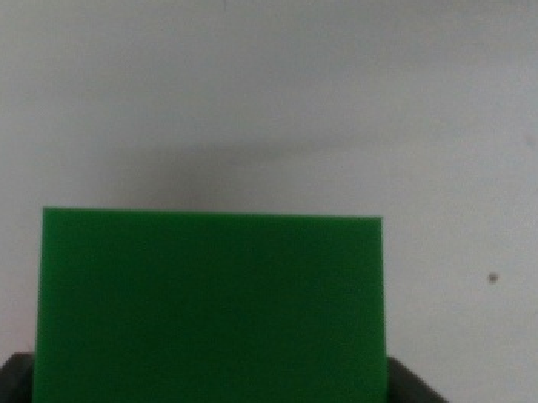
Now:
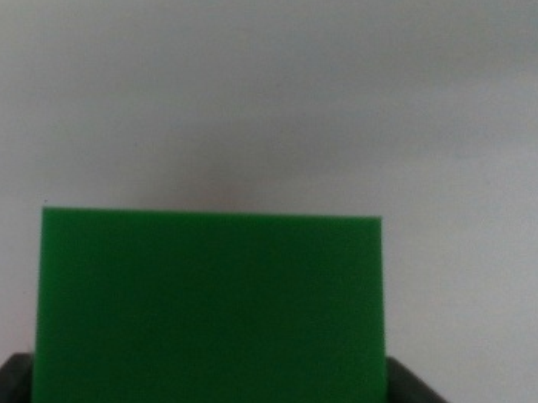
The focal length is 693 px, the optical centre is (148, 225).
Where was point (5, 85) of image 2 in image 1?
[6, 105]
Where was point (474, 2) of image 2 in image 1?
[414, 35]
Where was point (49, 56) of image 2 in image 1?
[45, 80]
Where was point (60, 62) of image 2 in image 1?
[54, 85]
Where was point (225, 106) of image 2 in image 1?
[196, 126]
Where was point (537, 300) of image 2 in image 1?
[456, 295]
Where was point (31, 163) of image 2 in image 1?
[29, 174]
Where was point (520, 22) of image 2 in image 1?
[453, 53]
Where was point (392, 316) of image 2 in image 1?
hidden
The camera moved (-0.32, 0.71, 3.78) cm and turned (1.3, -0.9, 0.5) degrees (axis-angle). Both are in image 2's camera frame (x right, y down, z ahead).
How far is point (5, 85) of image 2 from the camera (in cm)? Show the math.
Match in image 1: (6, 105)
Lens distortion: small
Corrected for the turn = (6, 105) rotated by (-1.3, 0.9, -0.5) degrees = (17, 123)
Shift in y = 123 - 85 = 38 px
Pixels from centre = 123 - 225 = -102 px
Depth = (focal length × move down - pixels from centre × move ahead) / shift = (693 × 0.71 - (-102) × 3.78) / 38 = (492.03 - (-385.56)) / 38 = 877.59 / 38 = 23.1 cm
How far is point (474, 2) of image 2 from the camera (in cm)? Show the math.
Match in image 1: (414, 35)
Lens distortion: small
Corrected for the turn = (414, 35) rotated by (-1.3, 0.9, -0.5) degrees = (423, 48)
Shift in x = 423 - 474 = -51 px
Pixels from centre = 423 - 148 = 275 px
Depth = (focal length × move right - pixels from centre × move ahead) / shift = (693 × (-0.32) - 275 × 3.78) / (-51) = (-221.76 - 1039.5) / (-51) = -1261.26 / (-51) = 24.7 cm
